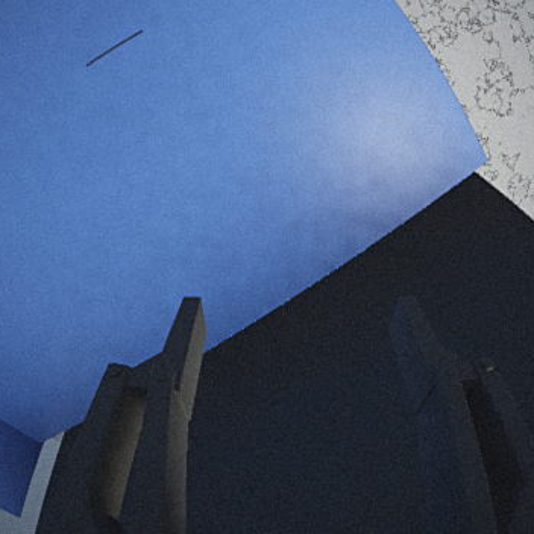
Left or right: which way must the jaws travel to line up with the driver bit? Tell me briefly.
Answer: left
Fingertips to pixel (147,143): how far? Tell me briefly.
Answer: That's about 34.3 cm.
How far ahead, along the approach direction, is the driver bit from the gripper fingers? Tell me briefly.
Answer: Around 29.6 cm forward.
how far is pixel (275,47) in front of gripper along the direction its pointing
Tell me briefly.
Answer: 30.2 cm more.
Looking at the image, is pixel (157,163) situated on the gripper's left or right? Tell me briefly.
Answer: My answer: left.
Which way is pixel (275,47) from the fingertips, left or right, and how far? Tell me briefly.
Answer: It comes to 1.0 cm left.
